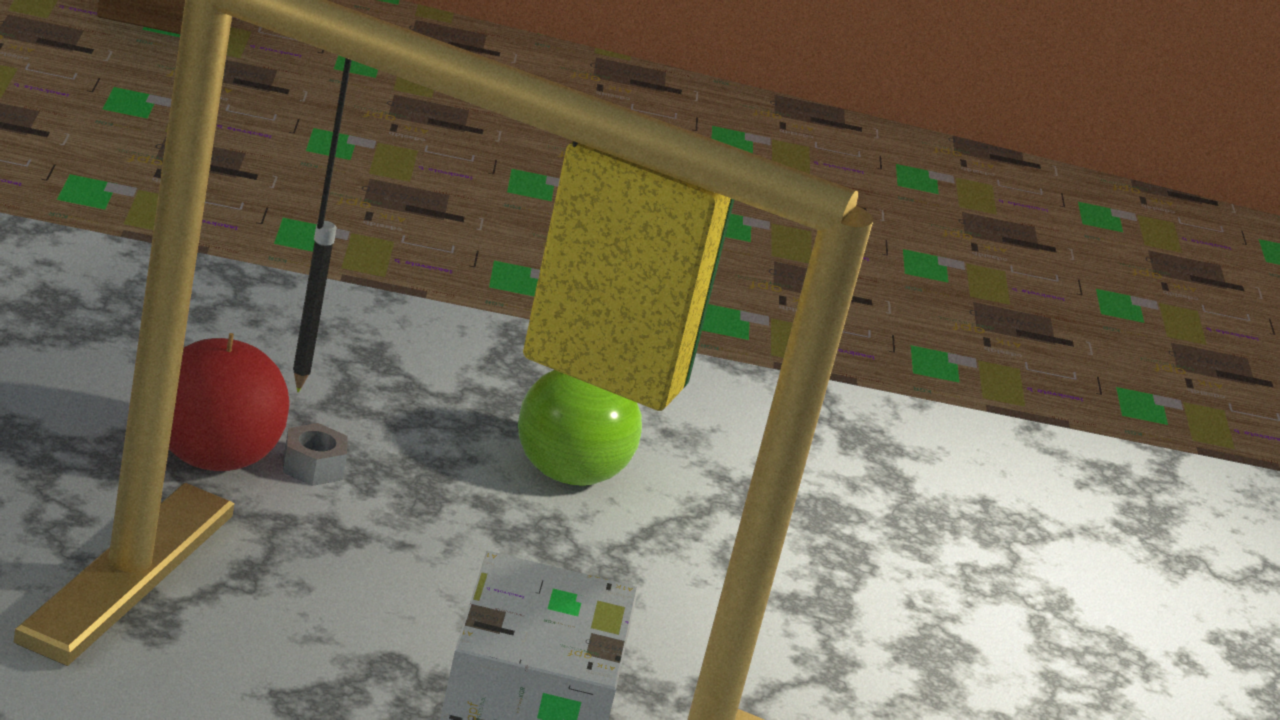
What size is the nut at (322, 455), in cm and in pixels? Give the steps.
Actual size ≈ 3.2 cm
Endpoints: (285, 449), (345, 459)
Size in the image = √((345 - 285)² + (459 - 449)²) = 61 px
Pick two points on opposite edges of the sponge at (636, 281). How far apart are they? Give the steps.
Actual size ≈ 7.5 cm
Endpoints: (543, 258), (709, 299)
Size in the image = √((709 - 543)² + (299 - 258)²) = 171 px
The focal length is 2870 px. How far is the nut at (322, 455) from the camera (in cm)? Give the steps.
Depth = focal length · actual size / size in the image = 2870 · 3.2 / 61 = 150.6 cm
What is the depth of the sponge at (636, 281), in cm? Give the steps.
Depth = focal length · actual size / size in the image = 2870 · 7.5 / 171 = 125.9 cm
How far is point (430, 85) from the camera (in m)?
1.23
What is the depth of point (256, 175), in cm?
351.6
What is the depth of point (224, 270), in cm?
170.9
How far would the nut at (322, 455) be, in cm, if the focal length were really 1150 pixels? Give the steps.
Depth = focal length · actual size / size in the image = 1150 · 3.2 / 61 = 60.3 cm
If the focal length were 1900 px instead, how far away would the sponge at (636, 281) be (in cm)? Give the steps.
Depth = focal length · actual size / size in the image = 1900 · 7.5 / 171 = 83.3 cm
